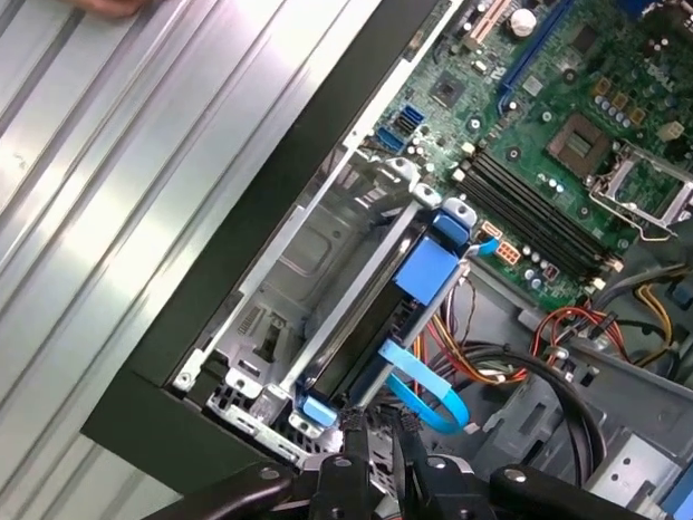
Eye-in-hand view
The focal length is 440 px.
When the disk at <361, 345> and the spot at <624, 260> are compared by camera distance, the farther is the spot at <624, 260>.
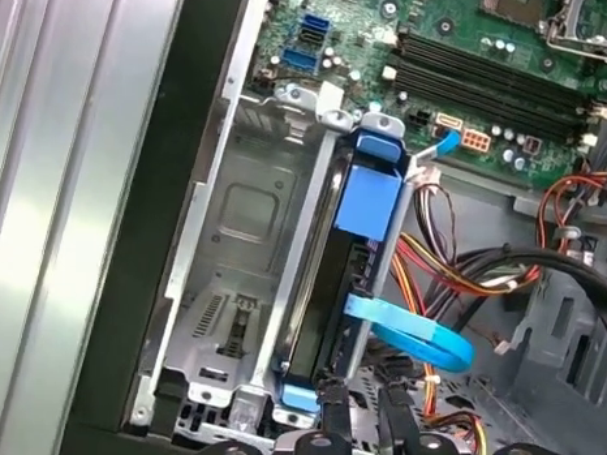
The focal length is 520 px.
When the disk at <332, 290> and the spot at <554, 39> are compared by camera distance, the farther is the spot at <554, 39>.
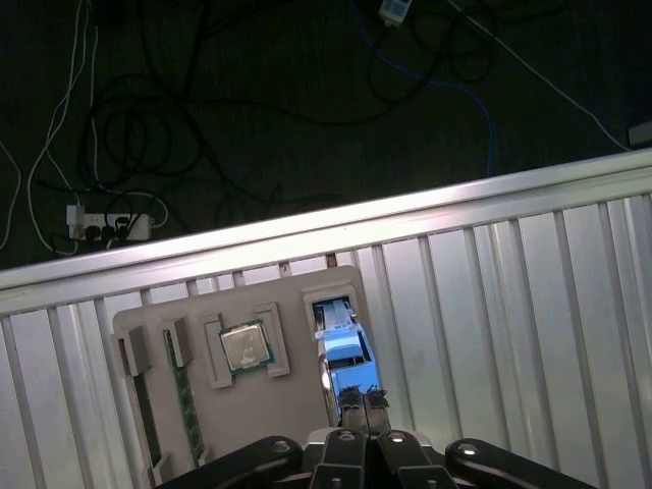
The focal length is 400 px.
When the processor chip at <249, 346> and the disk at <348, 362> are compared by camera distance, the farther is the processor chip.
